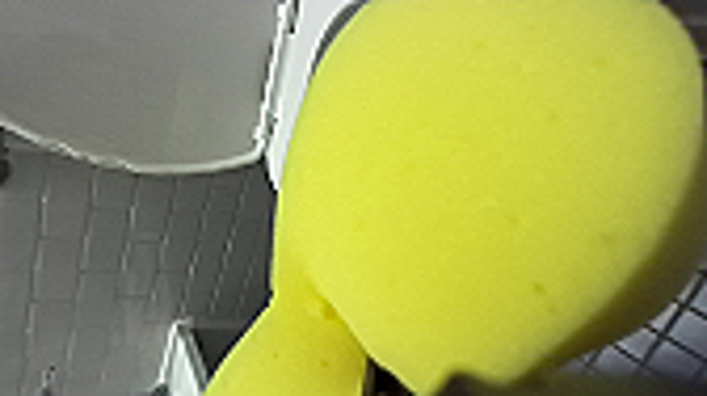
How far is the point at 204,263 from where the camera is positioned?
960 millimetres

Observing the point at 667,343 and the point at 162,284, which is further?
the point at 162,284

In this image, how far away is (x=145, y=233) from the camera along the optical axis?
33.46 inches

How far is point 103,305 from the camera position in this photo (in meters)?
0.862

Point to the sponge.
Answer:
(486, 191)

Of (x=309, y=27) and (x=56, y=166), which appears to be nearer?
(x=309, y=27)

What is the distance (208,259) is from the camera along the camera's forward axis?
3.160ft

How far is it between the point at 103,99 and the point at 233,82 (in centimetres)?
17.7

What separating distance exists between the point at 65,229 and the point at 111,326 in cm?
28.1

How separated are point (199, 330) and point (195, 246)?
246 mm

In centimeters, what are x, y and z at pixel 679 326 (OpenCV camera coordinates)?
(44.6, 16.6, 48.4)

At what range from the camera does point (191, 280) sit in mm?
960

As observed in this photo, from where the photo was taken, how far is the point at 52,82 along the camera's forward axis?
46.8 cm

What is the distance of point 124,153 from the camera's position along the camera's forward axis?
1.698ft

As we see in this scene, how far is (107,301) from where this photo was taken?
0.863 metres

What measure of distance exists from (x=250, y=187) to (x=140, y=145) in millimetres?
425

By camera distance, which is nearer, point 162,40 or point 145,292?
point 162,40

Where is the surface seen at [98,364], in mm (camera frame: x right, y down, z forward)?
(-611, 407, 911)
